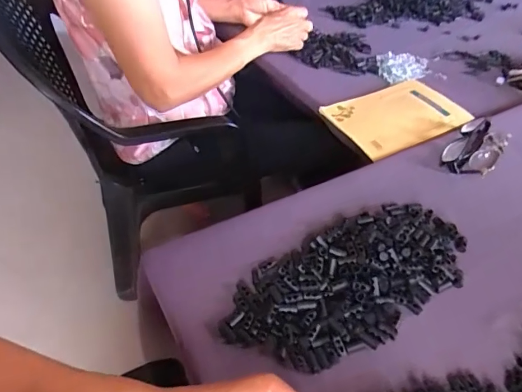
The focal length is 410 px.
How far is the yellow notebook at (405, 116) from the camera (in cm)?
65.0
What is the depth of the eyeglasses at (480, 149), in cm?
57.1
